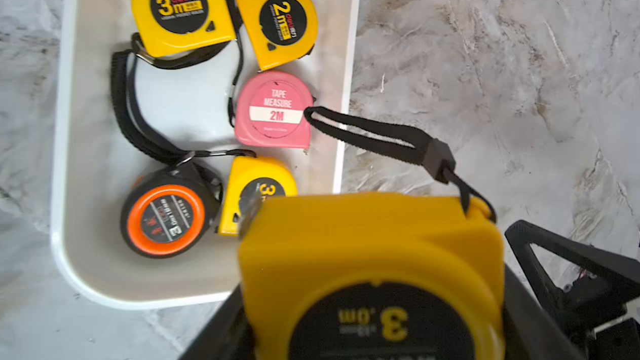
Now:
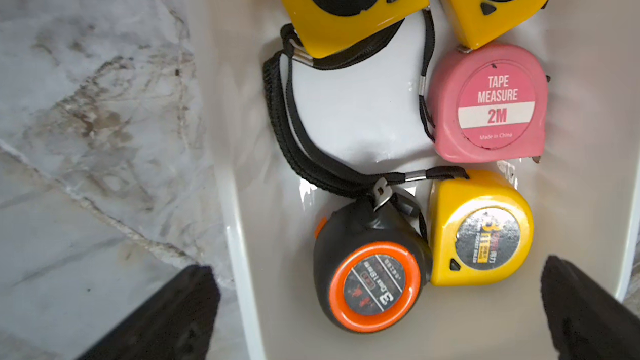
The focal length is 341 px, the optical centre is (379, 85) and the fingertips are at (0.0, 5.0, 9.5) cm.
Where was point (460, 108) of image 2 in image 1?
[251, 106]
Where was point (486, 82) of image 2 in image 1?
[270, 92]
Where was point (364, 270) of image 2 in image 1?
[160, 205]
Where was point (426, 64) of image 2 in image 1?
[237, 78]
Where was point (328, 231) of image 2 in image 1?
[140, 183]
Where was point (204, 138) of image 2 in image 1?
[54, 102]
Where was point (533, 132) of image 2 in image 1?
[301, 131]
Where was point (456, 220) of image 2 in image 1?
[241, 184]
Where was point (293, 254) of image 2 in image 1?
[108, 202]
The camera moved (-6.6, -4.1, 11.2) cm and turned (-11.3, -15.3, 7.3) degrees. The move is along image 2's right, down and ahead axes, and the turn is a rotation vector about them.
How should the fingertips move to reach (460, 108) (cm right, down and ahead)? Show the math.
Match in image 1: (251, 106)
Lens distortion: small
Corrected for the turn = (251, 106) rotated by (11.3, 15.3, -7.3) degrees = (347, 49)
Disparity in x = 347 − 460 = -113 px
Pixels from centre = 347 − 379 = -32 px
Depth = (focal length × move right − pixels from centre × move ahead) / disparity = (341 × (-6.6) − (-32) × 11.2) / (-113) = (-2250.6 − (-358.4)) / (-113) = -1892.2 / (-113) = 16.7 cm
Right of the camera = (x − centre x) × depth / focal length = (460 − 379) × 16.7 / 341 = 4.0 cm
Down from the camera = (y − centre y) × depth / focal length = (108 − 85) × 16.7 / 341 = 1.1 cm
Offset = (right, down, depth) − fingertips = (4.0, 1.1, 16.7) − (0.0, 5.0, 9.5) = (4.0, -3.9, 7.2) cm
Is that point where the fingertips would close? no
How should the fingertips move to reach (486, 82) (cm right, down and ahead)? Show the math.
Match in image 1: (270, 92)
Lens distortion: small
Corrected for the turn = (270, 92) rotated by (11.3, 15.3, -7.3) degrees = (361, 33)
Disparity in x = 361 − 486 = -125 px
Pixels from centre = 361 − 379 = -18 px
Depth = (focal length × move right − pixels from centre × move ahead) / disparity = (341 × (-6.6) − (-18) × 11.2) / (-125) = (-2250.6 − (-201.6)) / (-125) = -2049 / (-125) = 16.4 cm
Right of the camera = (x − centre x) × depth / focal length = (486 − 379) × 16.4 / 341 = 5.1 cm
Down from the camera = (y − centre y) × depth / focal length = (82 − 85) × 16.4 / 341 = -0.1 cm
Offset = (right, down, depth) − fingertips = (5.1, -0.1, 16.4) − (0.0, 5.0, 9.5) = (5.1, -5.1, 6.9) cm
Is that point where the fingertips would close? no
